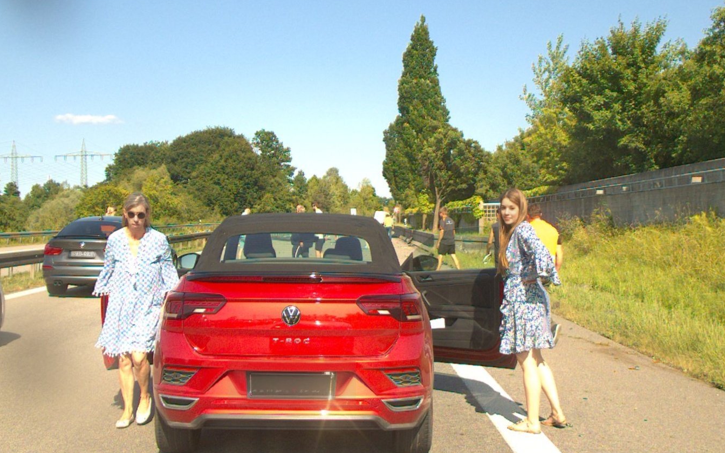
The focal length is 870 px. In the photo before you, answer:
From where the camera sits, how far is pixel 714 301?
48.3ft

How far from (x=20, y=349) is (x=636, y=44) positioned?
2312 centimetres

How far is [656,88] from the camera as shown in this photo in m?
27.2

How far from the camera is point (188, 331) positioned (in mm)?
5088

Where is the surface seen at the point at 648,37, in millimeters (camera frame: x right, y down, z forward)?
(9083, -5727, 27729)

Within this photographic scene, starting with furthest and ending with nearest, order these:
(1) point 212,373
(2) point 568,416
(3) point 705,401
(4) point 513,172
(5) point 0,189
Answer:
1. (5) point 0,189
2. (4) point 513,172
3. (3) point 705,401
4. (2) point 568,416
5. (1) point 212,373

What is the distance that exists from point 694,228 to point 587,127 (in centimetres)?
1195

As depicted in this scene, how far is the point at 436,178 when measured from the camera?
53.2m

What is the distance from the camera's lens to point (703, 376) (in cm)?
867

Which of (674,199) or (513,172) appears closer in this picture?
(674,199)

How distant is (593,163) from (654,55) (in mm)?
4563

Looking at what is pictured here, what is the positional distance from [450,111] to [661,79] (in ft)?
121

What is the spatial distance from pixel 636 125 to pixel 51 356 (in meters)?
24.0

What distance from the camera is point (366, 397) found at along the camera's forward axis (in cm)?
502

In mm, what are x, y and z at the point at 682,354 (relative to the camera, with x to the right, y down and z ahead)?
(3586, 1371, 9829)

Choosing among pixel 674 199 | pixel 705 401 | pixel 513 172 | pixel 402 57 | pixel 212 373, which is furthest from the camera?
pixel 402 57

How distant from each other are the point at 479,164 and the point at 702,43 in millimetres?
30907

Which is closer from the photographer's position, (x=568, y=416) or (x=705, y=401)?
(x=568, y=416)

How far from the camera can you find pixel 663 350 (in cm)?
1019

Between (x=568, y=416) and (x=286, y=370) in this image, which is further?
(x=568, y=416)

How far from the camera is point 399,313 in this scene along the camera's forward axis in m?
5.13

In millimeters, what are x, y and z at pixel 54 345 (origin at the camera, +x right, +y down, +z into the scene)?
(-3691, 1357, 10394)

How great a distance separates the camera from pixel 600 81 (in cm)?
2820
